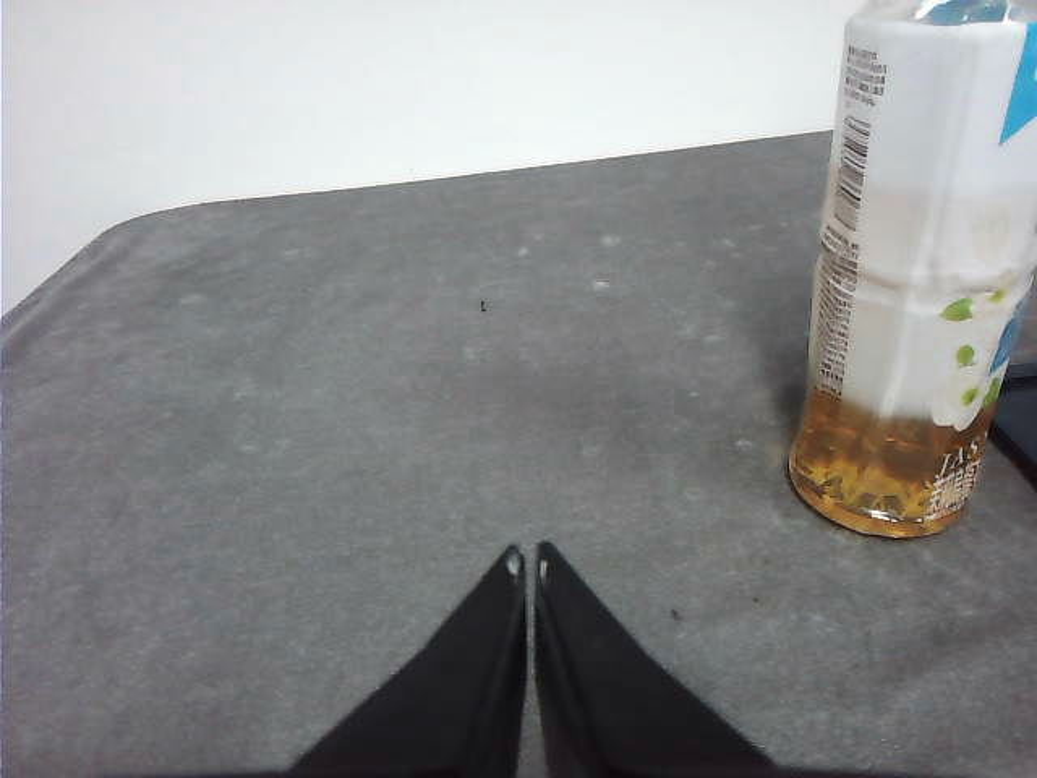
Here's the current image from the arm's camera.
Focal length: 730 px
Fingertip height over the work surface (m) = 0.115
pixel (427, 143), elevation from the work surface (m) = 0.032
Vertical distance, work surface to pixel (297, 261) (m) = 0.000
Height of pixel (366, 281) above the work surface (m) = 0.000
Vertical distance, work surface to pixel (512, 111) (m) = 0.051
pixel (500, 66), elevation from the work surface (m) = 0.087
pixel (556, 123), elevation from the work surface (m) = 0.036
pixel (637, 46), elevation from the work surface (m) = 0.090
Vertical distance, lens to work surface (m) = 0.208
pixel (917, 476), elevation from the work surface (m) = 0.038
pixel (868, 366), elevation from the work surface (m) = 0.079
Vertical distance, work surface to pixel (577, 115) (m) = 0.041
